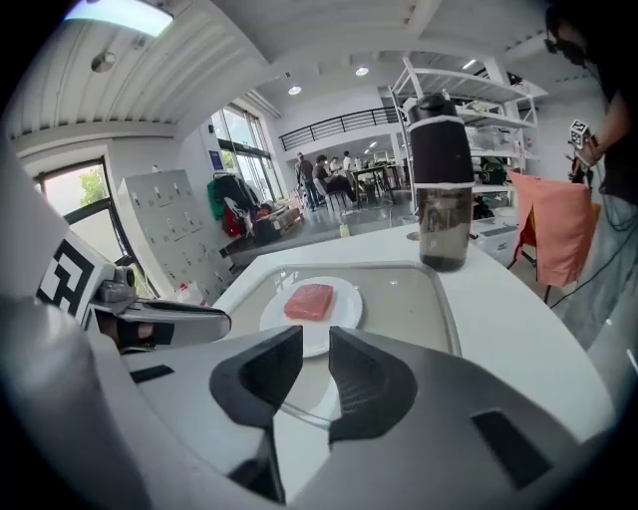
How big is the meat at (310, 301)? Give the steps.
Real span ≈ 6.4 cm
Edges: (288, 299), (331, 304)
Apparent span = √((331 − 288)² + (304 − 299)²) = 43 px
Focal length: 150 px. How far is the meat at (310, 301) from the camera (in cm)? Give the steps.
Depth = focal length × real span / apparent span = 150 × 6.4 / 43 = 22.3 cm
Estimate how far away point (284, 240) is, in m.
2.35
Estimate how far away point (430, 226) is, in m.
0.20
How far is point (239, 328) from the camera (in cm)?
22.2
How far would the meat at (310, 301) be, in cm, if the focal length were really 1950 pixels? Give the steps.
Depth = focal length × real span / apparent span = 1950 × 6.4 / 43 = 290.2 cm
